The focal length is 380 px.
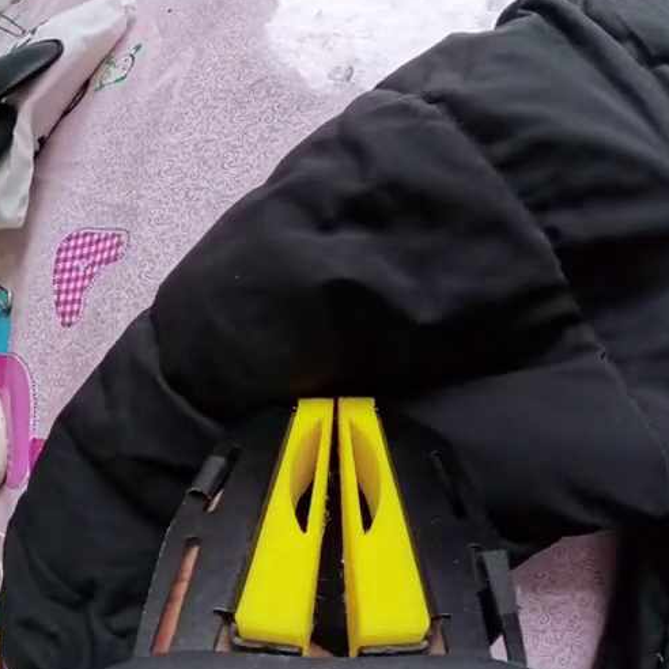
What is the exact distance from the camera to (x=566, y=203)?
113mm

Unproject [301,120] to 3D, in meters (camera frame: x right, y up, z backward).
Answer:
(-0.017, 0.117, -0.194)

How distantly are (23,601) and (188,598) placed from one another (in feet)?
0.61

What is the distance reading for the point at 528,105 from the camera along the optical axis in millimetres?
114

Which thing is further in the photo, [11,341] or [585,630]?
[11,341]

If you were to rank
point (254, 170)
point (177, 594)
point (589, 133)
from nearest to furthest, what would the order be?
point (177, 594) < point (589, 133) < point (254, 170)

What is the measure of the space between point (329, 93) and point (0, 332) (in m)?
0.30

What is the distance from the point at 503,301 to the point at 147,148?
235 mm

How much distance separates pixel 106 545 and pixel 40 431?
12.5 cm

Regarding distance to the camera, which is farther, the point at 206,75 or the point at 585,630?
the point at 206,75

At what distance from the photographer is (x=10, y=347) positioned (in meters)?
0.23

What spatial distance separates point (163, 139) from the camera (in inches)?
8.67

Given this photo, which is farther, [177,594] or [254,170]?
[254,170]

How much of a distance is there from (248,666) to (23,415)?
0.28m

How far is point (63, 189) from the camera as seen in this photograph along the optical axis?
24.6cm

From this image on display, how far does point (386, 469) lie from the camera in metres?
0.09

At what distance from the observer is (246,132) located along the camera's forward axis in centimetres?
20.2

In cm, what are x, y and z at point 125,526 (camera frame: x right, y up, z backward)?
(-9.5, -8.3, -14.1)

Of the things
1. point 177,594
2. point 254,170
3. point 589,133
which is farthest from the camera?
point 254,170

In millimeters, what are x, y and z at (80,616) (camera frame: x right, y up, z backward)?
(-132, -138, -132)

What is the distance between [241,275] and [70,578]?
0.17 metres

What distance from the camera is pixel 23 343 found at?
229 millimetres

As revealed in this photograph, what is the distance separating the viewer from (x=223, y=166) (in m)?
0.20
